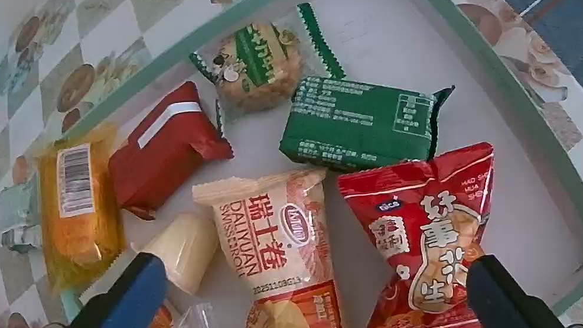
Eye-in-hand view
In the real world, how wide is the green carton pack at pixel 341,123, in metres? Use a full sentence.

In reality, the green carton pack at pixel 341,123 is 0.041 metres wide.

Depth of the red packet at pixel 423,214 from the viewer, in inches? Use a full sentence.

From where the picture was taken, the red packet at pixel 423,214 is about 5.6 inches away.

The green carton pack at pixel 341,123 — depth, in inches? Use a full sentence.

The green carton pack at pixel 341,123 sits 6.7 inches from the camera.

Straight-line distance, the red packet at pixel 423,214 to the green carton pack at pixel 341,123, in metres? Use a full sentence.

The distance separating the red packet at pixel 423,214 and the green carton pack at pixel 341,123 is roughly 0.058 metres.

